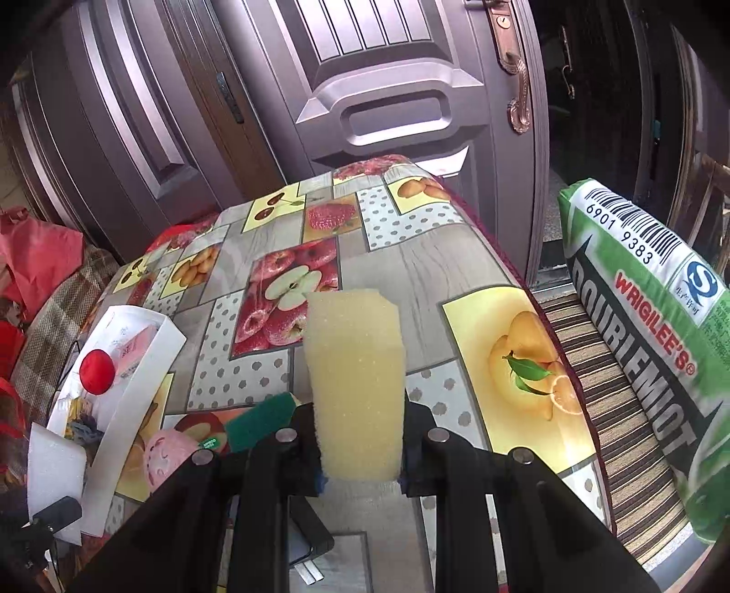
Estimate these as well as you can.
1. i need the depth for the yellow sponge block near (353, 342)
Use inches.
The depth is 3in.
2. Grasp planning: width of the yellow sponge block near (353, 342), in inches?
The yellow sponge block near (353, 342): about 1in.
